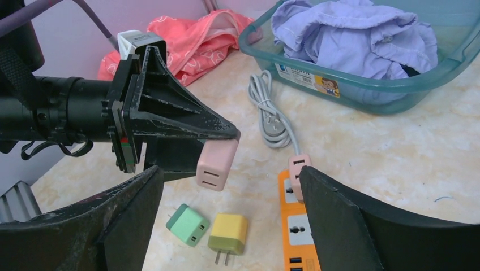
- Suppose the robot is aiming for the strip at x=297, y=229 but is positioned above the held plug at x=218, y=161 by mistake. To fix this, should it move right or left?
[a] left
[b] right
- [b]
- Relative to the strip at x=297, y=229, is a leftward gripper move in the camera view a move away from or toward it?
[a] away from
[b] toward
- [a]
